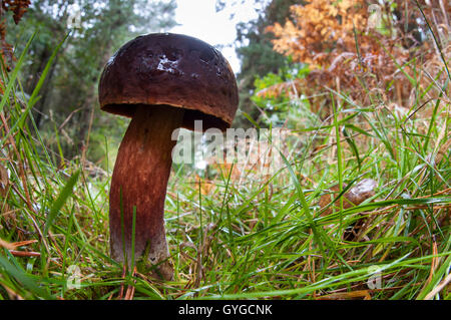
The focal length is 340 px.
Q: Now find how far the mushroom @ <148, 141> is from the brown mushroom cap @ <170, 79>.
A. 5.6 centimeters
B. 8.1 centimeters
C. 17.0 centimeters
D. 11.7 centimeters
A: A.
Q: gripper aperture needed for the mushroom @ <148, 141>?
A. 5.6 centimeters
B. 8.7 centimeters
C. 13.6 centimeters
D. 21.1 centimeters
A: B.
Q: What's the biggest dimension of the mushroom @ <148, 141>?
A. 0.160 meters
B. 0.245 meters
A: A.
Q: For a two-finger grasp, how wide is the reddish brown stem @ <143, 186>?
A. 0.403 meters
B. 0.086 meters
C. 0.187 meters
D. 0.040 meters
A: D.
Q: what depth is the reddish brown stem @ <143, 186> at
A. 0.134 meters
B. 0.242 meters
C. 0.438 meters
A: B.
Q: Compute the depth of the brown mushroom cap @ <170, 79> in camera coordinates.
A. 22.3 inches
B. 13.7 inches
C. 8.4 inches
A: C.
